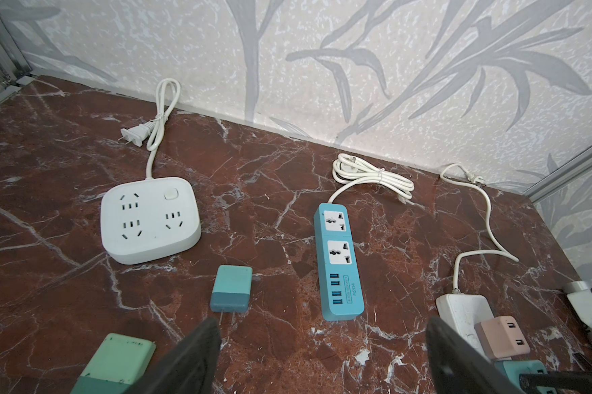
If this photo were printed on clear film and viewed from the back, would the blue power strip at [338, 259] be on the left or right of the white square power strip at [150, 218]? left
If a tool must reach the white square power strip at [150, 218] from the side not facing the blue power strip at [338, 259], is that right or left, from the camera's view? left
